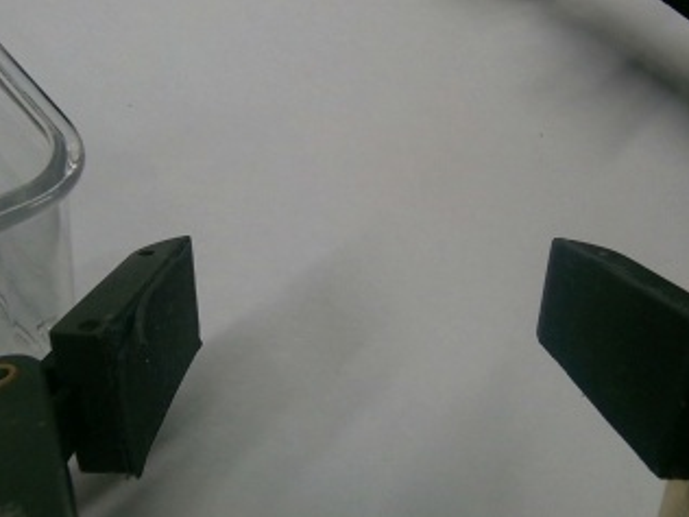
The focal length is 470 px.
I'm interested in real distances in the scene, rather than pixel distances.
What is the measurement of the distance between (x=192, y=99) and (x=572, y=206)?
0.592 ft

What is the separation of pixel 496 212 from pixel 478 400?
8.8cm

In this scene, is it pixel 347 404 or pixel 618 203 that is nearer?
pixel 347 404

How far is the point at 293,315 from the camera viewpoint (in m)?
0.143

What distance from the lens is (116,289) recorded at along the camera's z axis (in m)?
0.071

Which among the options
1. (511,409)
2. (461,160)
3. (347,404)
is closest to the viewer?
(347,404)

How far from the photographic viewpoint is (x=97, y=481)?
0.332 ft

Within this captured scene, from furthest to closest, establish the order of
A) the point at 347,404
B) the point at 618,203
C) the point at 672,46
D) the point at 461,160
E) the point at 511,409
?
1. the point at 672,46
2. the point at 618,203
3. the point at 461,160
4. the point at 511,409
5. the point at 347,404

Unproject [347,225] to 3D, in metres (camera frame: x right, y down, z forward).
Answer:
(0.001, -0.012, 0.171)

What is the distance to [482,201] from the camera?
0.209 metres

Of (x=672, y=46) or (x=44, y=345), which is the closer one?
(x=44, y=345)

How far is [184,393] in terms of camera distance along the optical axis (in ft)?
0.389

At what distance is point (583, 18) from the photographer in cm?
37.1

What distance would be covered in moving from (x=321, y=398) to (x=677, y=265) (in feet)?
0.670

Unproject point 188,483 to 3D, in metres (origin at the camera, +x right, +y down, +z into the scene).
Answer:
(-0.037, 0.053, 0.108)

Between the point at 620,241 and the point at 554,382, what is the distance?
101 mm

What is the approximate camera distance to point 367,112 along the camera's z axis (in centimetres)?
21.1

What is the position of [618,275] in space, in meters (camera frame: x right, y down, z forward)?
(0.046, 0.003, 0.082)

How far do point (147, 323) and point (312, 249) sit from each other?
0.301 feet

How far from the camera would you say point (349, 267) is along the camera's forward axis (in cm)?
16.1

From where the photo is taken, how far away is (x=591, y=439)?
0.163 metres

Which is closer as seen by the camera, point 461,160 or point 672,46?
point 461,160
